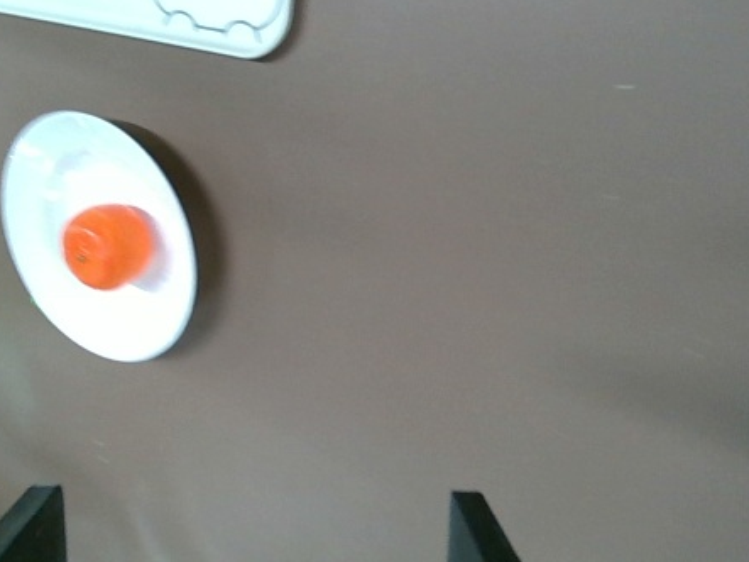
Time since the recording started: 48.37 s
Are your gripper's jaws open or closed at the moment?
They are open, with a wide gap between them.
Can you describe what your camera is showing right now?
I'm looking at a plain brownish-grey surface with a white plate on the left holding a shiny orange object that looks like a fruit or vegetable. Part of a white item with rounded corners shows at the top left. The dark tips of my gripper are visible along the bottom edge.
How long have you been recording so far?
48.37 seconds
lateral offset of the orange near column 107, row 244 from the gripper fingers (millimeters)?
left 147
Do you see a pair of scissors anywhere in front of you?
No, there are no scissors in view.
